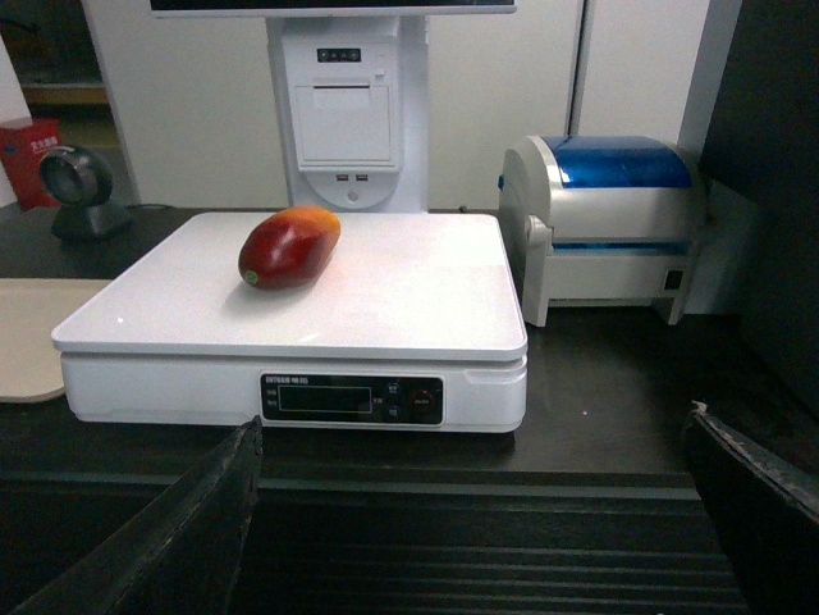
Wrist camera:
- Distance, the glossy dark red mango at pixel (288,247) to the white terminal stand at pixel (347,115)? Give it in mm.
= 252
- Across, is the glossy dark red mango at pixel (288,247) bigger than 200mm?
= No.
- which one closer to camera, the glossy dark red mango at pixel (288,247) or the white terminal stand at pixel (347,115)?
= glossy dark red mango
